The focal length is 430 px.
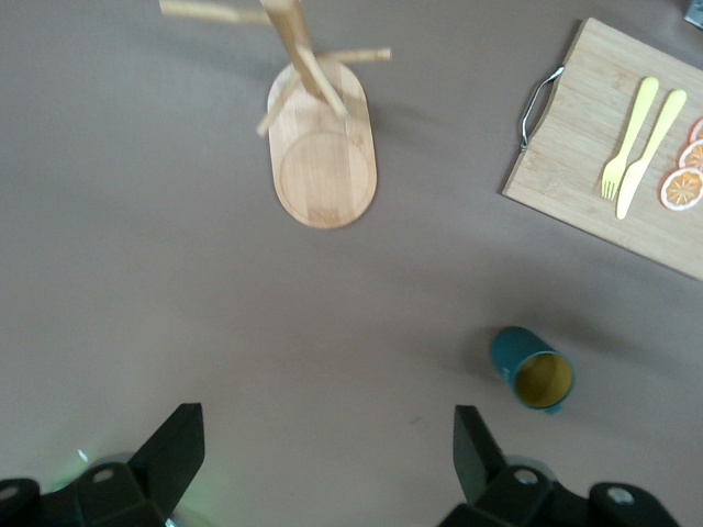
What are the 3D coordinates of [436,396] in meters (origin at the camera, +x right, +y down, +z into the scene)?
(0.125, 0.197, 0.650)

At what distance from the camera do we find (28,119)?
558 millimetres

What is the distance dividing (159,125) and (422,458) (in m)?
0.622

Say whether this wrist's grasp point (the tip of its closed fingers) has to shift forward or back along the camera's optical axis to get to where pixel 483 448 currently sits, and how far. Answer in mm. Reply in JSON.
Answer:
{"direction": "back", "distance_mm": 46}

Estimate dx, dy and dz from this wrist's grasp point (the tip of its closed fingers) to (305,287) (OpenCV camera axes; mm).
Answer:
(-60, -35, 447)

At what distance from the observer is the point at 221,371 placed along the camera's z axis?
0.636m

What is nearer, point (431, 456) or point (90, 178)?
point (90, 178)

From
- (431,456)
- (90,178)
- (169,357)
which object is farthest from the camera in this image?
(431,456)

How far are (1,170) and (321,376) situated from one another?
1.715 ft

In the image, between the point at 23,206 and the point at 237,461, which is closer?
the point at 23,206

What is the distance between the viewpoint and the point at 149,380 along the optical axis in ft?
2.091

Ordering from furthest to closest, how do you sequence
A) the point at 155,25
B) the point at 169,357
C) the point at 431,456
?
the point at 431,456, the point at 169,357, the point at 155,25

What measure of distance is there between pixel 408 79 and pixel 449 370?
41.8 cm

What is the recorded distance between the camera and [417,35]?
0.547 meters

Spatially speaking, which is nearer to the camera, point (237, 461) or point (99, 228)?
point (99, 228)

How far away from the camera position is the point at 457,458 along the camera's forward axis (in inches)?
5.56

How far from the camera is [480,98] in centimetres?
56.3

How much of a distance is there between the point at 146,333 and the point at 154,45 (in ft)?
1.290

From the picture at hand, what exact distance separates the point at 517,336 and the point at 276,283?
34.9 centimetres

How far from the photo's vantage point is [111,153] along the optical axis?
0.569m

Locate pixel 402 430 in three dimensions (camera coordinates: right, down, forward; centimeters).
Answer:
(7.4, 25.3, 66.1)

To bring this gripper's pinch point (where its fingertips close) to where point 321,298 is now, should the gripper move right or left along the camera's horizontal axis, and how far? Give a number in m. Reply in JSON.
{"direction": "left", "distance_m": 0.038}

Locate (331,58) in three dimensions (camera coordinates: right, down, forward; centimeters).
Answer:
(-2.3, -20.6, 41.7)

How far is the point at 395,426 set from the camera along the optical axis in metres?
0.659

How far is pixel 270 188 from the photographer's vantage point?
1.910 ft

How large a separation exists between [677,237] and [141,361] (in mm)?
792

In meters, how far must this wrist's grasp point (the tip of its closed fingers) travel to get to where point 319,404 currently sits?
0.509
